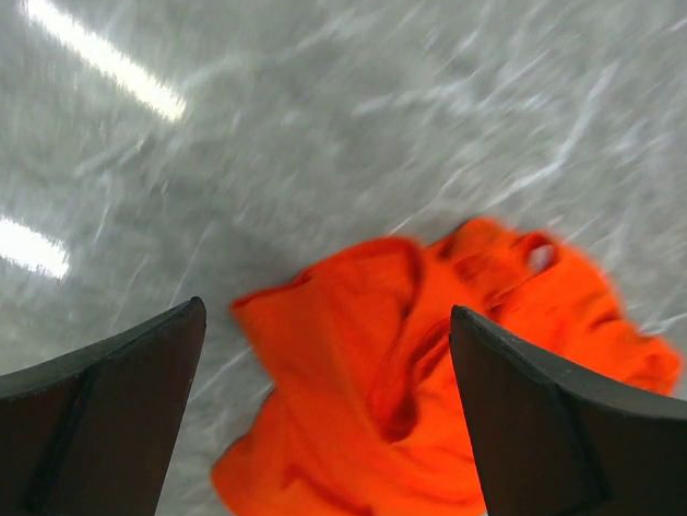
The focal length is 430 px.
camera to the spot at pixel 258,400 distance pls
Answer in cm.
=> About 26.9 centimetres from the camera.
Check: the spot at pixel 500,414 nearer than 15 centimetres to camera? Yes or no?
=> Yes
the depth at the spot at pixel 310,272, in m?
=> Its depth is about 0.257 metres.
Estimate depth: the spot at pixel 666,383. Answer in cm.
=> I'd estimate 36.9 centimetres.
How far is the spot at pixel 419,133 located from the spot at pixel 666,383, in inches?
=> Just about 12.4 inches.
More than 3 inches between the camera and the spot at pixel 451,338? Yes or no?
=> Yes
